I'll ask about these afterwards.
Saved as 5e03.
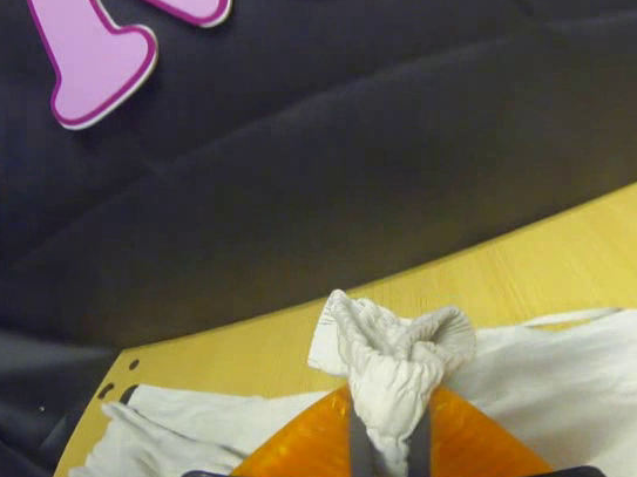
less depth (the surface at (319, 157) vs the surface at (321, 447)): the surface at (321, 447)
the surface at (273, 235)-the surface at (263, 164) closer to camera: the surface at (263, 164)
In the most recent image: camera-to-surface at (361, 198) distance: 0.47 m
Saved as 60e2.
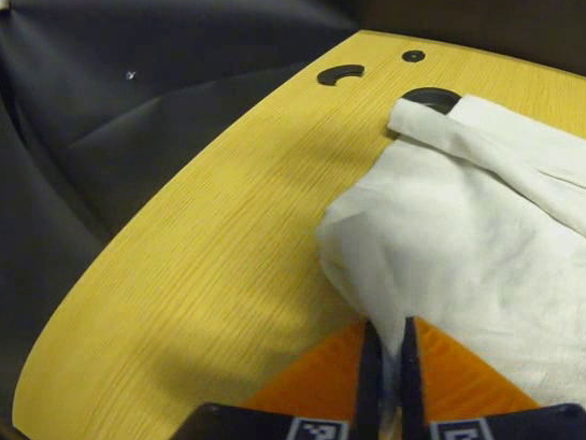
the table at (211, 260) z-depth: 0.20 m
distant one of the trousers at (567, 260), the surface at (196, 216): the surface at (196, 216)
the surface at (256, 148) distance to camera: 0.25 m
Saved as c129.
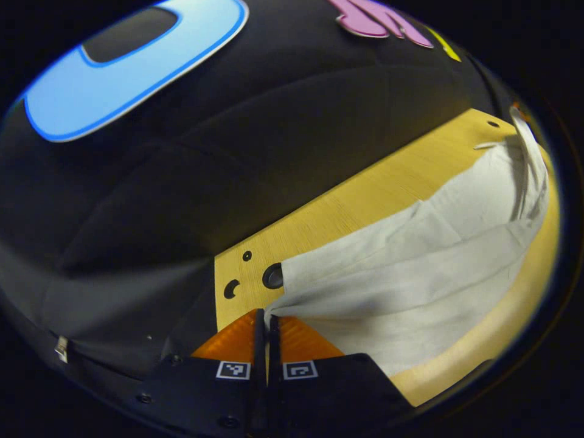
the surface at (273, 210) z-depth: 0.37 m
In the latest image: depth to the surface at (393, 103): 0.25 m
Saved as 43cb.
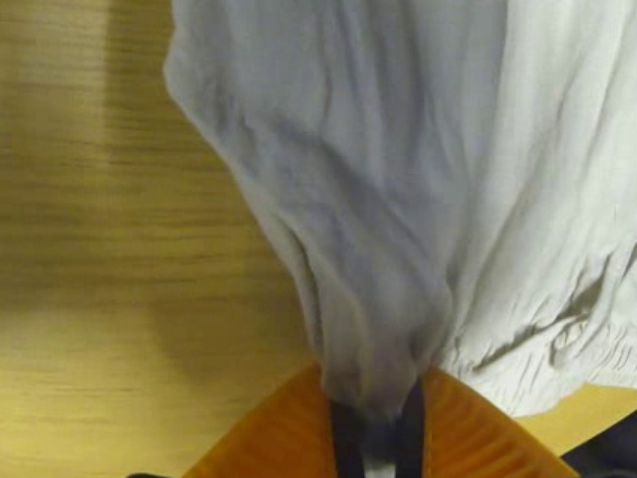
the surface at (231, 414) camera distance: 0.15 m
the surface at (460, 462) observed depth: 0.09 m
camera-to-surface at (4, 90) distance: 0.08 m
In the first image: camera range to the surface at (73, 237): 0.56 m
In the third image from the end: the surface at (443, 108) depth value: 0.23 m
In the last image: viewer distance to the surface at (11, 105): 0.08 m
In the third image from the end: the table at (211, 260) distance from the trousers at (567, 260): 0.19 m
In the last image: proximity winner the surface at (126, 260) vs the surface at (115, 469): the surface at (126, 260)
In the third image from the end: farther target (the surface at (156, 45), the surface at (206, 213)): the surface at (156, 45)
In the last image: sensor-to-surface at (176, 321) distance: 0.12 m
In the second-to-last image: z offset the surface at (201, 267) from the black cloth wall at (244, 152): 0.16 m
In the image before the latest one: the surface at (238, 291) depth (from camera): 0.33 m
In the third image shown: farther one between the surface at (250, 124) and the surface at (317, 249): the surface at (317, 249)
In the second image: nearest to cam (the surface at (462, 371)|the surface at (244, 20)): the surface at (462, 371)
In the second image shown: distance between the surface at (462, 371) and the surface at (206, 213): 0.18 m
